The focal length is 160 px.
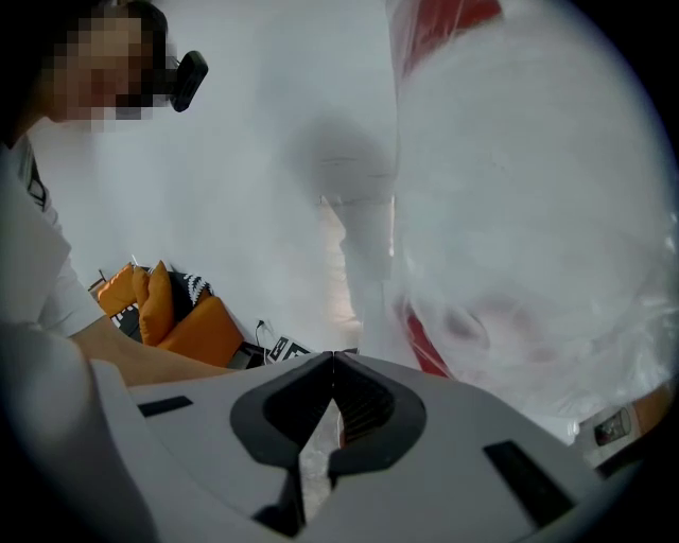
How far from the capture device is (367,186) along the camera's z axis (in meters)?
0.351

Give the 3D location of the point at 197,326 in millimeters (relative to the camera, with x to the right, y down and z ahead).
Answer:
(-710, 270, 626)

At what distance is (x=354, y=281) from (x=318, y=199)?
26.1 cm

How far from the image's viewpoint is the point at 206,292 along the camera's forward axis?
2.278ft

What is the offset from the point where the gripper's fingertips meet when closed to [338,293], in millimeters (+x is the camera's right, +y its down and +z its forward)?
(5, 17, 429)

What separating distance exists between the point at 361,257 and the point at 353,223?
0.100m

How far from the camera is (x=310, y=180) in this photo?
369 mm

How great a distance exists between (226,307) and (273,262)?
506 millimetres

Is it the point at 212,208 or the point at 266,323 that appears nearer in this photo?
the point at 212,208

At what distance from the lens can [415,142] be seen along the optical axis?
27.2 centimetres

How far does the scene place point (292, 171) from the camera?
0.363m

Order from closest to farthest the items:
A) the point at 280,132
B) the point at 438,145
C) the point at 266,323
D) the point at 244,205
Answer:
the point at 438,145 → the point at 280,132 → the point at 244,205 → the point at 266,323

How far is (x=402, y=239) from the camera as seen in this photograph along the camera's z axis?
0.387 m

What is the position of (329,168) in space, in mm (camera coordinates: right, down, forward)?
(-24, -251, 345)

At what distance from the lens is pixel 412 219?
0.356 metres

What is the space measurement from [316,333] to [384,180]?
63.3 centimetres

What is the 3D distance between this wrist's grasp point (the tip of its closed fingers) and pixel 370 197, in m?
0.357

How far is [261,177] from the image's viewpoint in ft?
1.259

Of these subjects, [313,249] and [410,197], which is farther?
[313,249]

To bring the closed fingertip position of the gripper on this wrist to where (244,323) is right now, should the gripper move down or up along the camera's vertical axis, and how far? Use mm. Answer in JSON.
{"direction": "down", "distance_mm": 239}

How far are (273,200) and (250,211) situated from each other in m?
0.093

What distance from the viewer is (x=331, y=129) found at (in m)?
0.296

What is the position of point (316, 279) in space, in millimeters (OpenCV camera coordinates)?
(-75, 23, 526)

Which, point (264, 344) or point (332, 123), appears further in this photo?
point (264, 344)

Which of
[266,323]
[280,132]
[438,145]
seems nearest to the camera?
[438,145]

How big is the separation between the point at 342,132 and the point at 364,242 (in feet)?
0.914

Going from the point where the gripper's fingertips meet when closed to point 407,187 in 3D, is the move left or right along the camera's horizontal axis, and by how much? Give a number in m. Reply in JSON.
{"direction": "right", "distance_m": 0.165}
